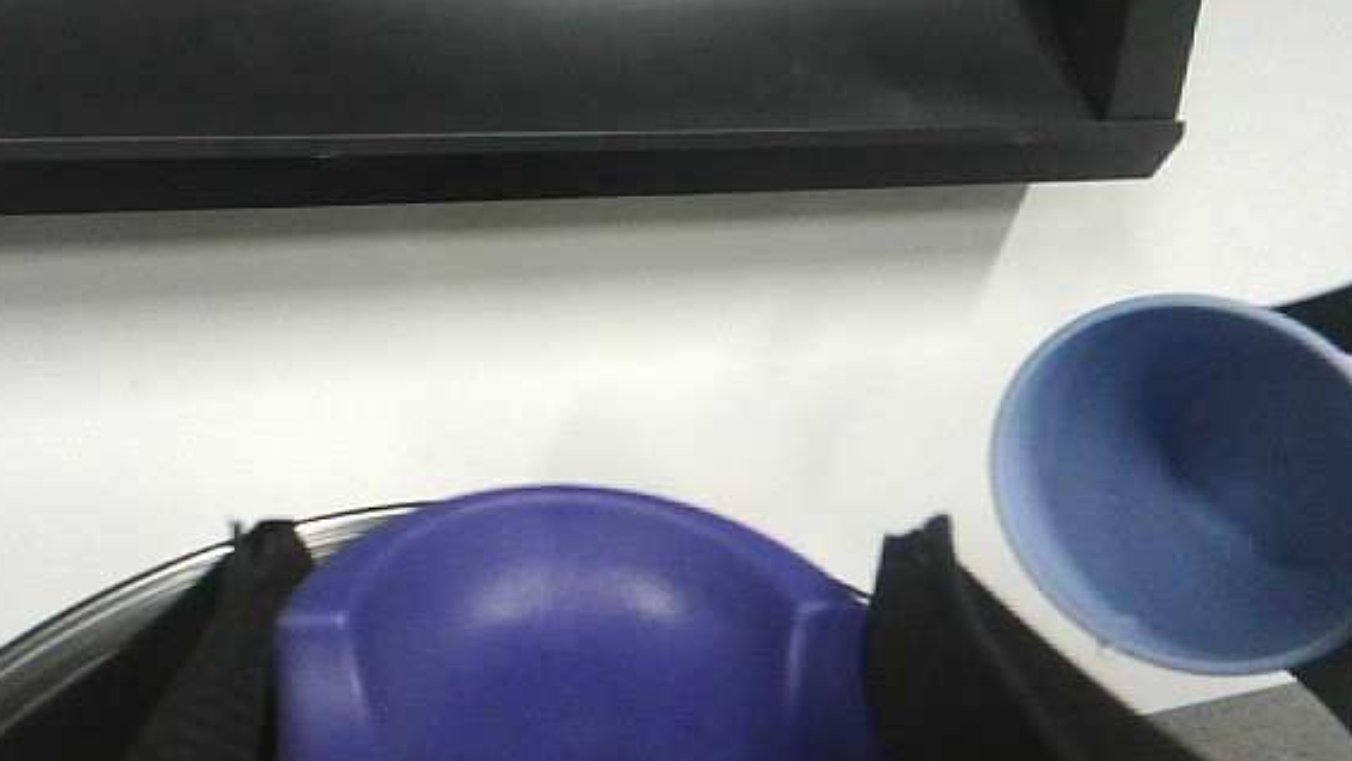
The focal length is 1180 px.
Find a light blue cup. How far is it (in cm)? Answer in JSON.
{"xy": [1180, 431], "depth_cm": 30.7}
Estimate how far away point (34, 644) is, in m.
0.170
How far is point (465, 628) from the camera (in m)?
0.109
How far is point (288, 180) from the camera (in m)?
0.346
